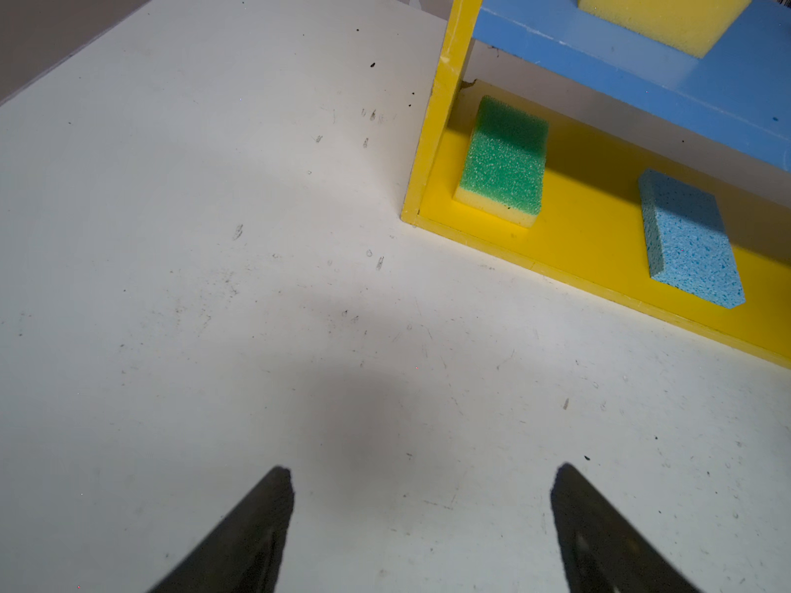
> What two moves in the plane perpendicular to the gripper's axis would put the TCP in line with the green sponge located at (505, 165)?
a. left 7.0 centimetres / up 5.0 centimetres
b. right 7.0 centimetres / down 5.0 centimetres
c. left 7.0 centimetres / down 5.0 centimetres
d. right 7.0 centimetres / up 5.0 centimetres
d
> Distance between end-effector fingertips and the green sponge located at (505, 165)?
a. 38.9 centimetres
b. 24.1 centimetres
b
